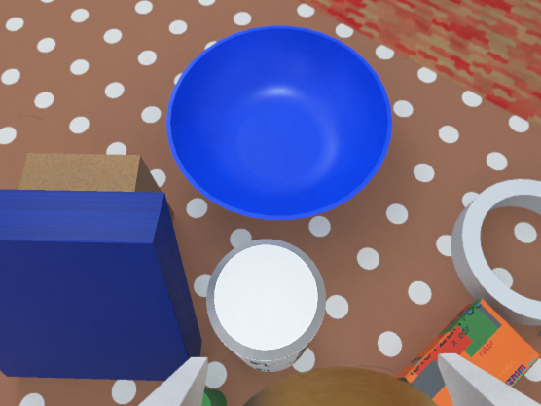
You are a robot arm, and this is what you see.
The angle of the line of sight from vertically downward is 21°.
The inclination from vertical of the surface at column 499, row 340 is 90°.
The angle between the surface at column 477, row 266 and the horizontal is 1°.
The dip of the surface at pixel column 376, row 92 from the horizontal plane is 66°.
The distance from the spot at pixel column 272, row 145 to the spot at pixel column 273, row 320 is 20.1 centimeters.
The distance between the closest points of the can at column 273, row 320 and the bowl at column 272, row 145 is 3.8 centimeters.
